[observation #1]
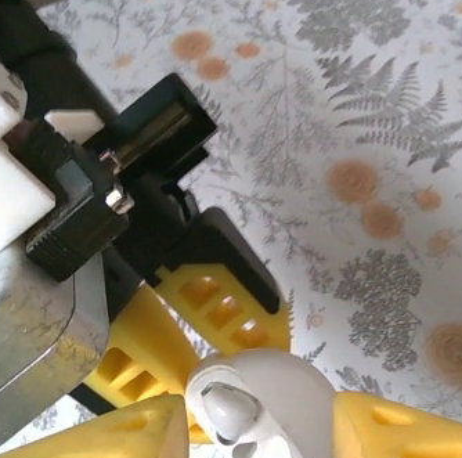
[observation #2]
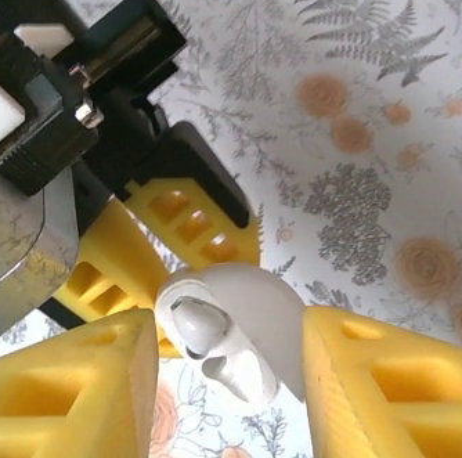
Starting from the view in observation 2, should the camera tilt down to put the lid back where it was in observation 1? no
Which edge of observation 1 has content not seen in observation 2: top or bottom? top
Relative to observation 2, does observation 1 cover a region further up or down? up
